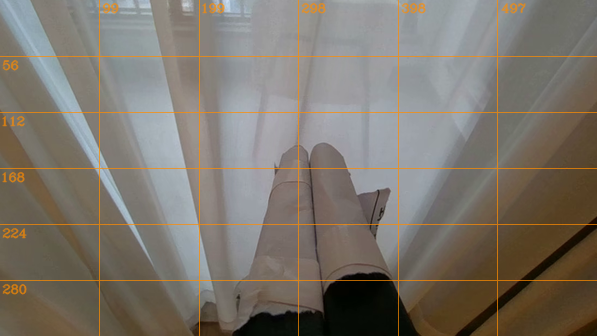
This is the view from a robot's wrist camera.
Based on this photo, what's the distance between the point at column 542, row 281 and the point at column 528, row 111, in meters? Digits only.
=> 0.378
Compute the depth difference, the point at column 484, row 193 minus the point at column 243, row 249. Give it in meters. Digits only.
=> -0.148
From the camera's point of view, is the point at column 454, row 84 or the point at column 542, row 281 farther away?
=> point at column 542, row 281
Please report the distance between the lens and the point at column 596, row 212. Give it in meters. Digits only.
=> 0.650
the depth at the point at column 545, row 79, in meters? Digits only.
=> 0.546
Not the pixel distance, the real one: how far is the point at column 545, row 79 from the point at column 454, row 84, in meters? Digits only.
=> 0.123
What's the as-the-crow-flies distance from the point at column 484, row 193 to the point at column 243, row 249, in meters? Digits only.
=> 0.493
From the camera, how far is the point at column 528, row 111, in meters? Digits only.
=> 0.577
